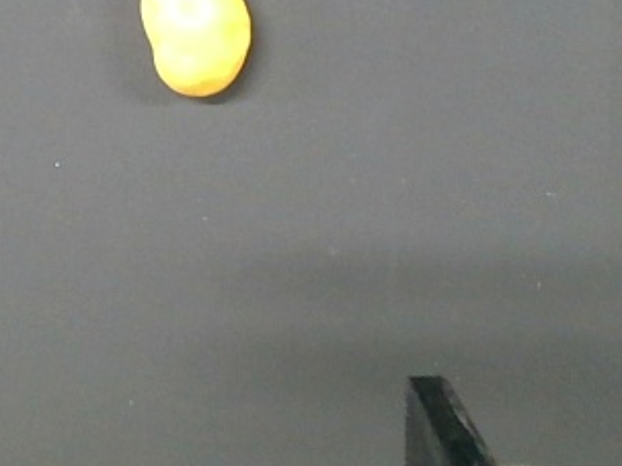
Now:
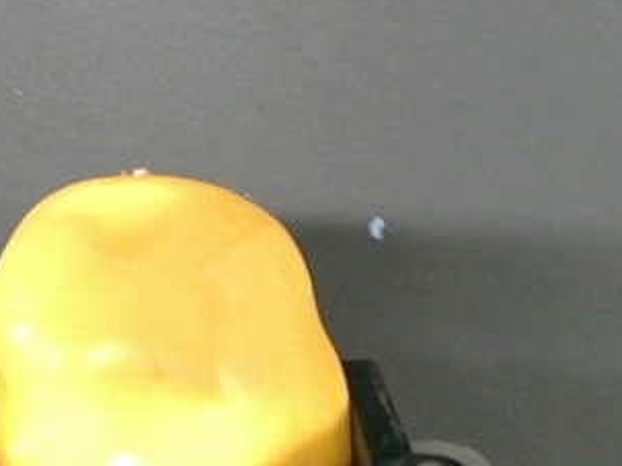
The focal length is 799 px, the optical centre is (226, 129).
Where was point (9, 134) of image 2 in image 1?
out of view
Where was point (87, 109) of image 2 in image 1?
out of view
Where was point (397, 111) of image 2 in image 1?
out of view
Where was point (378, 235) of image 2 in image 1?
out of view
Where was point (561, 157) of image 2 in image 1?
out of view
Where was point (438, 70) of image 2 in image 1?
out of view
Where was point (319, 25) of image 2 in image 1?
out of view
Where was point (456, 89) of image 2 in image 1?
out of view
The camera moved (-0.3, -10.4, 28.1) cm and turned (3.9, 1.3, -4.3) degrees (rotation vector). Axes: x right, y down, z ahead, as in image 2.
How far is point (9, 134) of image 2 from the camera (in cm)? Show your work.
In image 1: out of view, so can't triangulate
Estimated depth ≈ 26.5 cm
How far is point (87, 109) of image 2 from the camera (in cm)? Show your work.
In image 1: out of view, so can't triangulate
Estimated depth ≈ 26.4 cm
